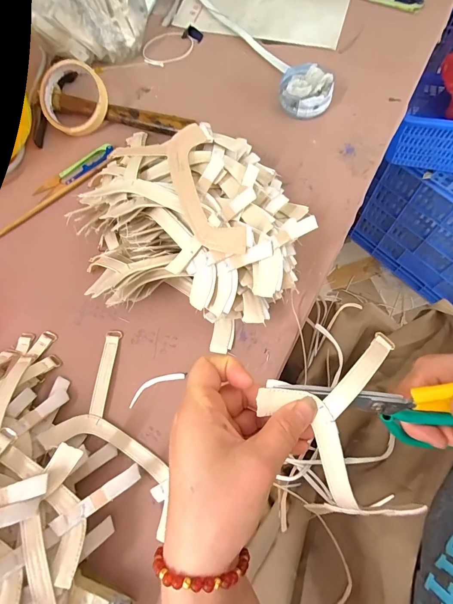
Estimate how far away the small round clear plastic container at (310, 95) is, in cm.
45.4
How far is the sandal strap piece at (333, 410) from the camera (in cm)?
23.3
